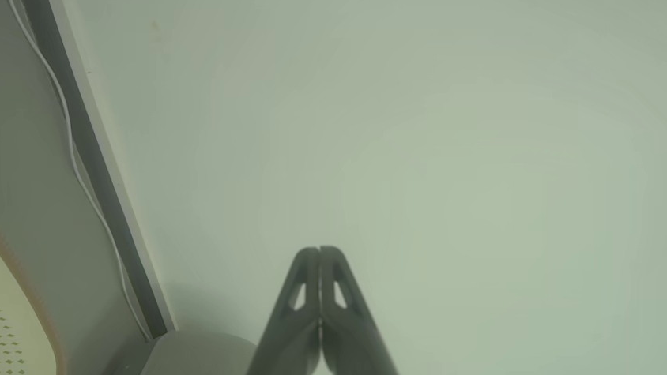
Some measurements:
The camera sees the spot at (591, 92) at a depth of 26.7in.
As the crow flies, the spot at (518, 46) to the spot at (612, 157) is 11.2in.
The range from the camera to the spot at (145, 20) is 26.6in.
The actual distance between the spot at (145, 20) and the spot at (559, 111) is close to 28.9in.
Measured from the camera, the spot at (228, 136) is 29.7in away.
